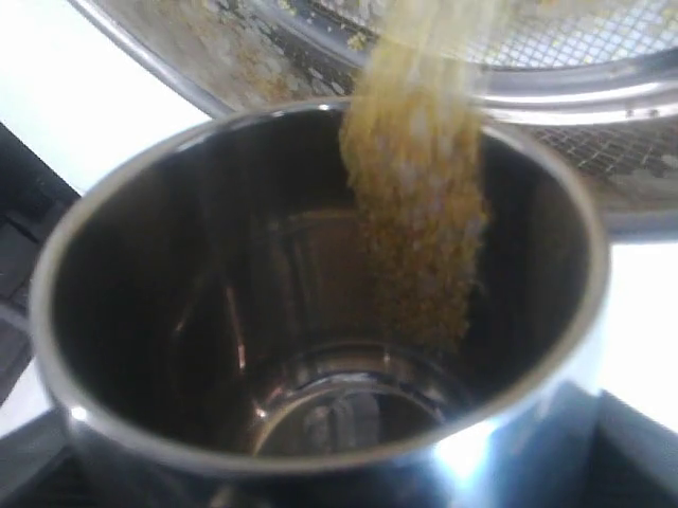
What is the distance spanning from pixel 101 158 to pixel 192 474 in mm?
426

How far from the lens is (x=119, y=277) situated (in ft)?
0.328

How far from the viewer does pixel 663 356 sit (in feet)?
0.885

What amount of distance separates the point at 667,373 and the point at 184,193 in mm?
282

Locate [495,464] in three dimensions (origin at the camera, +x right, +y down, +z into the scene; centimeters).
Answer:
(1.9, 2.8, 6.2)

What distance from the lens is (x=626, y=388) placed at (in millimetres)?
320

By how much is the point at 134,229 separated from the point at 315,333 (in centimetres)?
5.7

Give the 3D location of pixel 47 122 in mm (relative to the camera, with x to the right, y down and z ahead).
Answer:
(-236, -88, 428)

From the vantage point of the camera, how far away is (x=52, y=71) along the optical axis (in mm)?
347

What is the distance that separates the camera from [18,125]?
468 millimetres

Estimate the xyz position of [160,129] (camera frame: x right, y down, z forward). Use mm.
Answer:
(-113, -65, 336)

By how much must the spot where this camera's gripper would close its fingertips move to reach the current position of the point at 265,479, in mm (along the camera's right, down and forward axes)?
(-10, -4, -61)

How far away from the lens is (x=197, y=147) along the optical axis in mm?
108

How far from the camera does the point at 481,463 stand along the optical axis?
0.061m

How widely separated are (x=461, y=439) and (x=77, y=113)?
1.306 ft

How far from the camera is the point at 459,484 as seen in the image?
6.1cm

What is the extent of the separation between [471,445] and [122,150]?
1.281ft

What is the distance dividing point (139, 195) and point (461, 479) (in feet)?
0.249

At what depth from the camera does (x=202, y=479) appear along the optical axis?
0.059 metres
